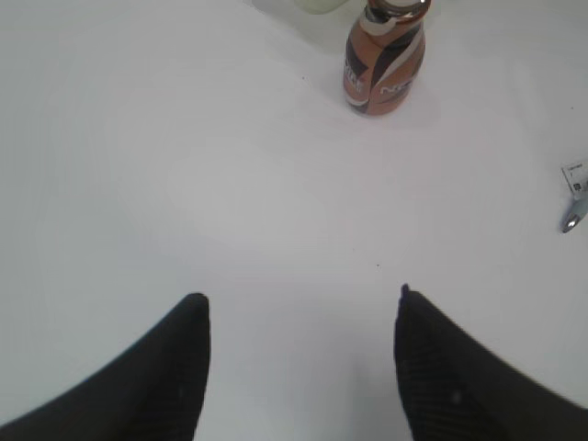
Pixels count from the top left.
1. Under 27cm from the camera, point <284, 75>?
no
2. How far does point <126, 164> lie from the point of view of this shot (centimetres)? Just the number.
40.8
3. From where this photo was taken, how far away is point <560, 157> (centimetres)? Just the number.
38.4
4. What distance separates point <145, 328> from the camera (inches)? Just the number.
15.2
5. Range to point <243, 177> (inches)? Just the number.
15.7
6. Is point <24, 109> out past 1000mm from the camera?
no
